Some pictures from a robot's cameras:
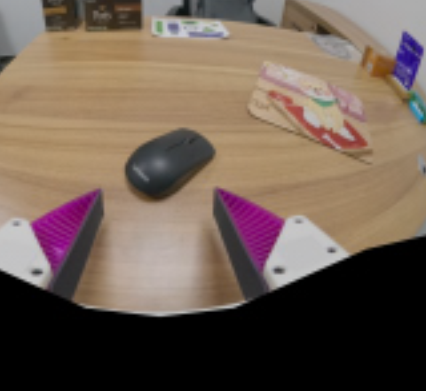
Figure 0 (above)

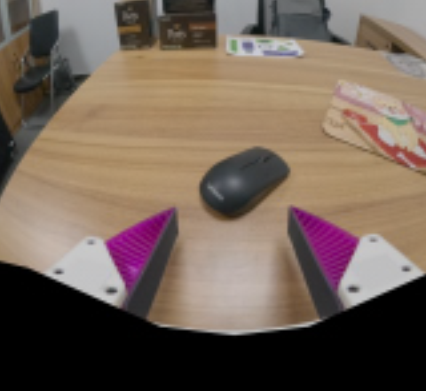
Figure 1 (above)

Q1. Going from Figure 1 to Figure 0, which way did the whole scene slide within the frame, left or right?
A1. left

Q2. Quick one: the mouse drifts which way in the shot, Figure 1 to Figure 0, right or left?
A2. left

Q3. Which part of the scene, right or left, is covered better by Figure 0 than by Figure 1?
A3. right

